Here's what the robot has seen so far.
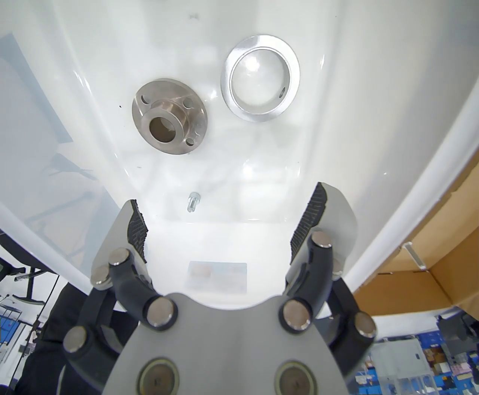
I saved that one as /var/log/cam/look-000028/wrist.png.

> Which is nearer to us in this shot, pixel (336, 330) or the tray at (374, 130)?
Pixel (336, 330) is closest.
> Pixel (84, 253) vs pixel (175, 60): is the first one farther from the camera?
yes
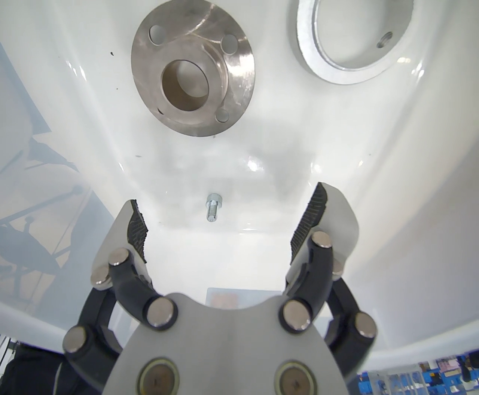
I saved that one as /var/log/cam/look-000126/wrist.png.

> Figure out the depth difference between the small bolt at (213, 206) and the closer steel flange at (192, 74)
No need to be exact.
Something like 0.06 meters.
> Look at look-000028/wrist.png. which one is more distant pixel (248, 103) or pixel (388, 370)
I think pixel (388, 370).
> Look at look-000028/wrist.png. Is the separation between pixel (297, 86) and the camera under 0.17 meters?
yes
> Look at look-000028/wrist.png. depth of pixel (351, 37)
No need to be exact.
It's roughly 0.10 meters from the lens.
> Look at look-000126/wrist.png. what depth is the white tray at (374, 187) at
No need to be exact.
Close to 0.13 meters.
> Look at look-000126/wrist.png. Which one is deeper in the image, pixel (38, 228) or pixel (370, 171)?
Pixel (370, 171) is more distant.
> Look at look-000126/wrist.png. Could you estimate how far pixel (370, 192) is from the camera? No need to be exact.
0.13 meters from the camera.
